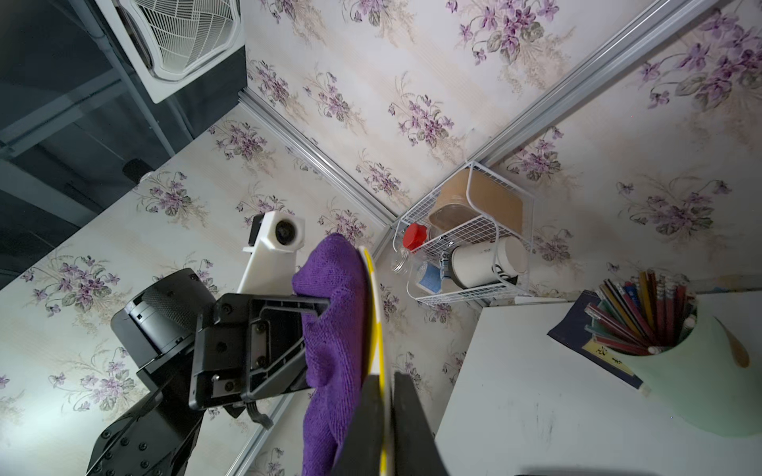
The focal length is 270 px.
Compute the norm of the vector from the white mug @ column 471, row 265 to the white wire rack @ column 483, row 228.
It comes to 6.6 cm.
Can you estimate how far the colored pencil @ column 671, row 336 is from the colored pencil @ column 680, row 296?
roughly 6.7 cm
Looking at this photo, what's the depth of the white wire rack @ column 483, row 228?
47.9 cm or so.
